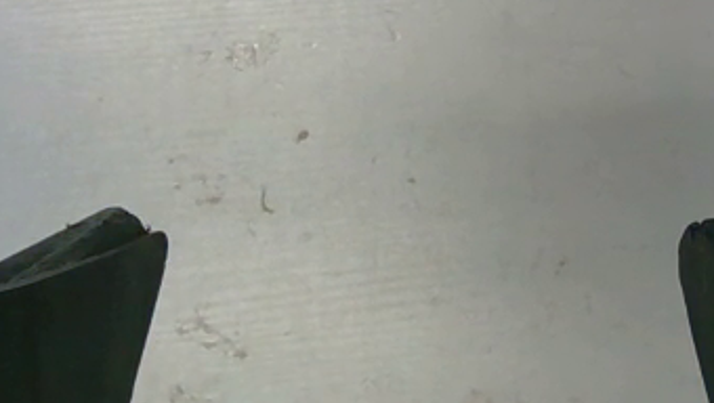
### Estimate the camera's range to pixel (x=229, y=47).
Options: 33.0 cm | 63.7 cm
33.0 cm

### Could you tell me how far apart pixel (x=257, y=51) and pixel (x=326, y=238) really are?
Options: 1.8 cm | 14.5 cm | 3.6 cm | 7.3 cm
7.3 cm

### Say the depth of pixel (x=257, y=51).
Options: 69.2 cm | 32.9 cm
32.9 cm

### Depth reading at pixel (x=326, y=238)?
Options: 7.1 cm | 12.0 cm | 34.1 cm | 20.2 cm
34.1 cm

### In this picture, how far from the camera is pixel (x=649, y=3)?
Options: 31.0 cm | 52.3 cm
31.0 cm

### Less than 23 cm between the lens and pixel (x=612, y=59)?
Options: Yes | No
No

